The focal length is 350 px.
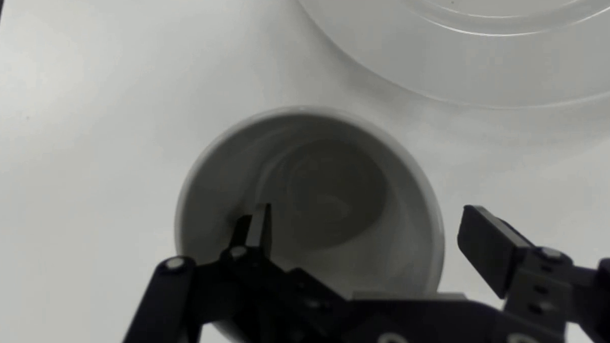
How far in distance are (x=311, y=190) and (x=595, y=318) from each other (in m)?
0.14

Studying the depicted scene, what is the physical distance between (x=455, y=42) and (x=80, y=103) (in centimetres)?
23.8

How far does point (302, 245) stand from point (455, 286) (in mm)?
96

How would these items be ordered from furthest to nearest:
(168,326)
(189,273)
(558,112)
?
1. (558,112)
2. (189,273)
3. (168,326)

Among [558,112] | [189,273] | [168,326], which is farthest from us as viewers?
[558,112]

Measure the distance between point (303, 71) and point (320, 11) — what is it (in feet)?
0.13

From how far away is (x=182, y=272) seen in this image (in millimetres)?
103

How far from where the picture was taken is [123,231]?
0.24m

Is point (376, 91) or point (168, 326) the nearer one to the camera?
point (168, 326)

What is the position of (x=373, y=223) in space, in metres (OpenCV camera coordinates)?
(0.042, 0.032, 0.214)

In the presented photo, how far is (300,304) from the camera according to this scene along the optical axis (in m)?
0.09

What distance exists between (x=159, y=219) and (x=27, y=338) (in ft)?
0.53

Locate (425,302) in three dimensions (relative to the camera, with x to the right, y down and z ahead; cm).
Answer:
(3.0, 3.3, 8.8)

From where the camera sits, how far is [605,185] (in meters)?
0.19

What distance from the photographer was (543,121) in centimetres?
19.3

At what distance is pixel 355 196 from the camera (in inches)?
8.48

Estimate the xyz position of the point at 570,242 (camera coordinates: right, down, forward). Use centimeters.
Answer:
(15.0, 4.0, 20.0)

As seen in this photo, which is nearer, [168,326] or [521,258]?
[168,326]

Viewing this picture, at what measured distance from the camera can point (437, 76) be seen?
0.576ft

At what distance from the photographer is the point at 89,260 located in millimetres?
251

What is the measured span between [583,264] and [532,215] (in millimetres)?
39

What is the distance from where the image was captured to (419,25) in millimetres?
179
